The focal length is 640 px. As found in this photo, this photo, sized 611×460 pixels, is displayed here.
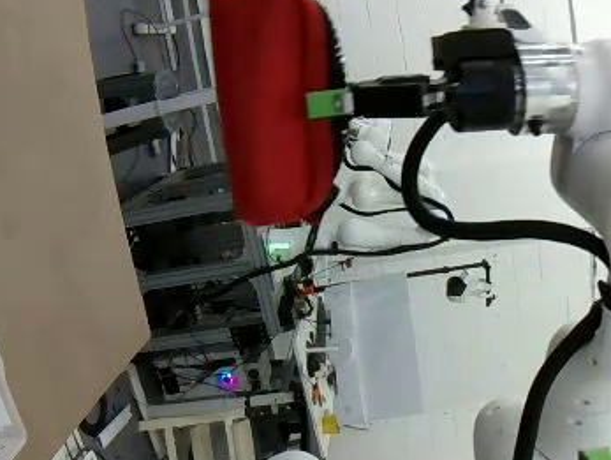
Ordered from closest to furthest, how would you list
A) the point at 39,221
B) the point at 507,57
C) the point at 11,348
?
the point at 507,57
the point at 11,348
the point at 39,221

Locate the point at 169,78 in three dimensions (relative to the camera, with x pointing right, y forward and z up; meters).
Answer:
(-0.610, 2.771, 0.678)

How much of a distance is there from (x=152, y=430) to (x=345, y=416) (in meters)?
0.92

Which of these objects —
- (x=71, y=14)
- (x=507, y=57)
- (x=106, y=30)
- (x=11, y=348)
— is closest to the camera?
(x=507, y=57)

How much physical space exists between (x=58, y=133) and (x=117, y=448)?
200.6 centimetres

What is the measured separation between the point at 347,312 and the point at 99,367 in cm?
193.2

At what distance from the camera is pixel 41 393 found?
67.3cm

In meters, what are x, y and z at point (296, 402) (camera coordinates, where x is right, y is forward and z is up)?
(-0.045, 2.631, -0.723)

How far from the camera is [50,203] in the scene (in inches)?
30.01

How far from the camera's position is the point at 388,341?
2528mm

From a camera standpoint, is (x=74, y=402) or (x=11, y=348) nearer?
(x=11, y=348)

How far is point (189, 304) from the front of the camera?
2877mm

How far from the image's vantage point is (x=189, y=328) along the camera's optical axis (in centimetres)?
280.4

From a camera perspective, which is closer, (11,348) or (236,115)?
(236,115)

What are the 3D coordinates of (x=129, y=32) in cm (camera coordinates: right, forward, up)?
(-96.5, 328.9, 107.4)

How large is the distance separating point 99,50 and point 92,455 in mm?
2375

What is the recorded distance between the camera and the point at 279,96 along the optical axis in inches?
20.44

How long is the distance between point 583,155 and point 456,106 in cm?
12.1

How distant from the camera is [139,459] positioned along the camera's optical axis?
262.5 centimetres

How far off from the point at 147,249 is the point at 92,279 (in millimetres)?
1981

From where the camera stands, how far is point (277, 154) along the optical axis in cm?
53.0

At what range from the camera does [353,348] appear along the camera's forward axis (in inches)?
102.89
